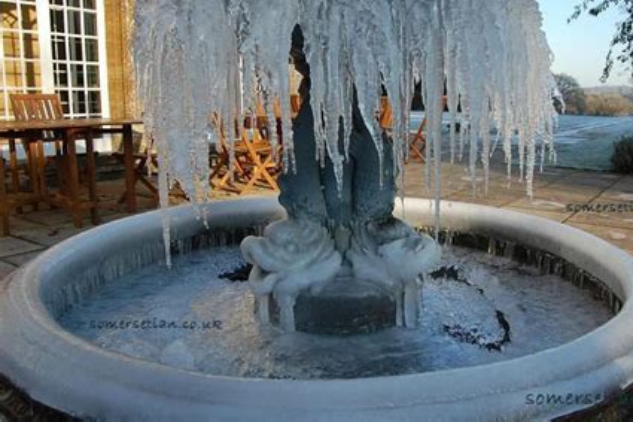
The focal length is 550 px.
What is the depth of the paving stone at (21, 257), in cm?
397.1
